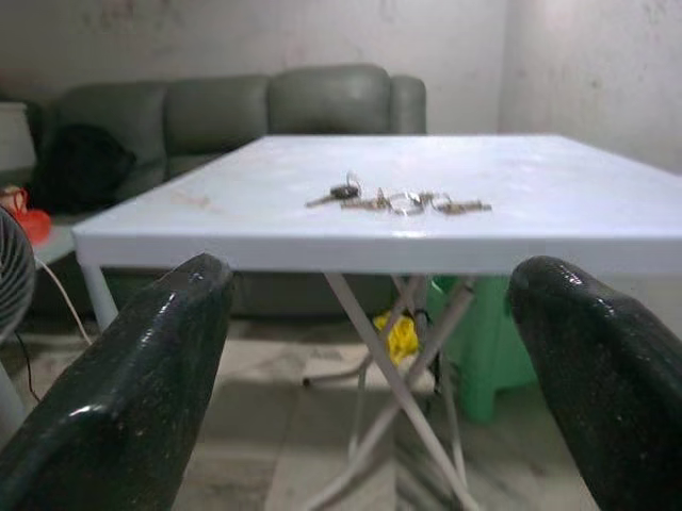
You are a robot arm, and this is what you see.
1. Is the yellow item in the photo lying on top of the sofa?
No, the yellow item is beneath the table.
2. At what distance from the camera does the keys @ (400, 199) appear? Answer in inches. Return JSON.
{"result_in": 21.8}
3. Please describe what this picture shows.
The picture shows an indoor room viewed between two dark, glossy gripper fingers, with metal items on a folding table, a cushioned sofa behind it, and a green plastic object beneath it.
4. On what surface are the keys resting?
The keys are resting on a white tabletop.
